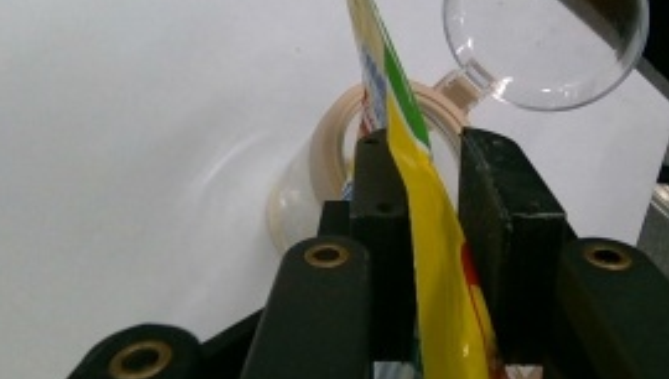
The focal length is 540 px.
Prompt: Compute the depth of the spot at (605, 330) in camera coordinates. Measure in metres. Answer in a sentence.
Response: Its depth is about 0.060 meters.

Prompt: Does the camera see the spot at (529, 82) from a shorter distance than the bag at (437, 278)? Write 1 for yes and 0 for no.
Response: 0

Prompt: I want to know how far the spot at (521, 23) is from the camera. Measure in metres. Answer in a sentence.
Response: The depth is 0.213 meters.

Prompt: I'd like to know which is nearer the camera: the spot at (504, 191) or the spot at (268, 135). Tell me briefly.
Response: Should be the spot at (504, 191).

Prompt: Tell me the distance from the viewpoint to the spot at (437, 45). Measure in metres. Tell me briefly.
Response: 0.377 meters or so.

